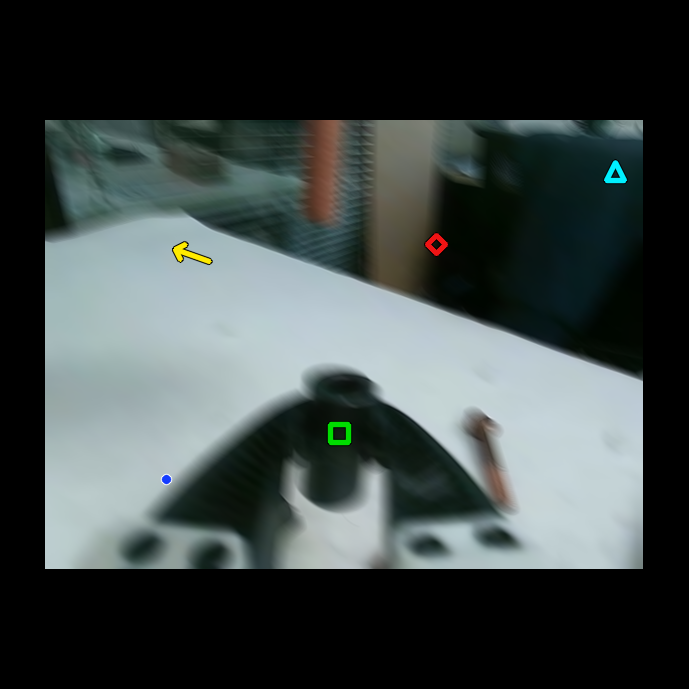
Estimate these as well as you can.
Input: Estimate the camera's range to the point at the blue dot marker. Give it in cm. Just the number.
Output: 26.0
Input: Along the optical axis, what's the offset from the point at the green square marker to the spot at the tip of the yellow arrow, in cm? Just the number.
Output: 47.6
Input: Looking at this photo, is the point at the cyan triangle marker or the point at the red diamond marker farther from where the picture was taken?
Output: point at the red diamond marker
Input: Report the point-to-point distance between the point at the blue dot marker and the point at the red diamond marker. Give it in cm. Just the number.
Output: 154.3
